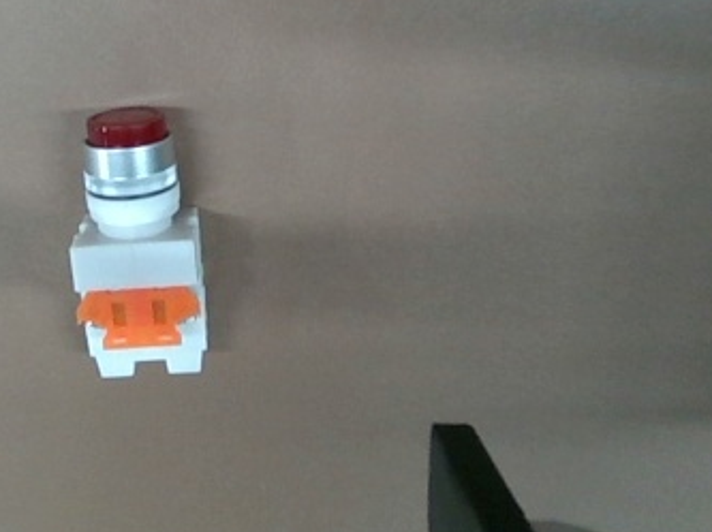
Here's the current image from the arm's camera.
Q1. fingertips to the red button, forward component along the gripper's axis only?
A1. 7.8 centimeters

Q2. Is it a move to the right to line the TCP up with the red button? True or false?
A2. false

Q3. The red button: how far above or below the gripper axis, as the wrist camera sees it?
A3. 6.4 centimeters up

